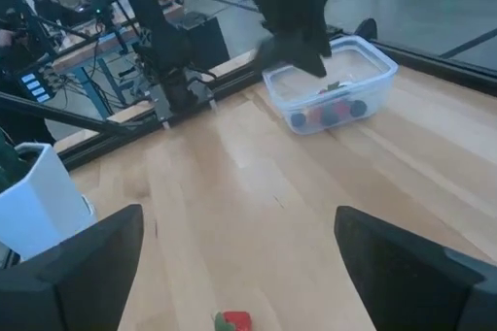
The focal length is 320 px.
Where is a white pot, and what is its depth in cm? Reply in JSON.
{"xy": [36, 215], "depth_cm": 40.0}
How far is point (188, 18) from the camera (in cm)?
275.6
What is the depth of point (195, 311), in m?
0.329
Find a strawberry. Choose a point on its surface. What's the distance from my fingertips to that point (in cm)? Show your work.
Where the fingertips would meet: at (245, 223), depth ~ 10.9 cm
Strawberry: at (232, 321), depth ~ 27.5 cm
Ahead = object depth - fingertip depth = 27.5 - 10.9 = 16.6 cm
Right of the fingertips ~ 0.5 cm
Down from the fingertips ~ 11.5 cm
Total distance = sqrt(ahead**2 + right**2 + down**2) = sqrt(16.6**2 + 0.5**2 + 11.5**2) = 20.2 cm
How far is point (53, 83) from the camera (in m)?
2.053
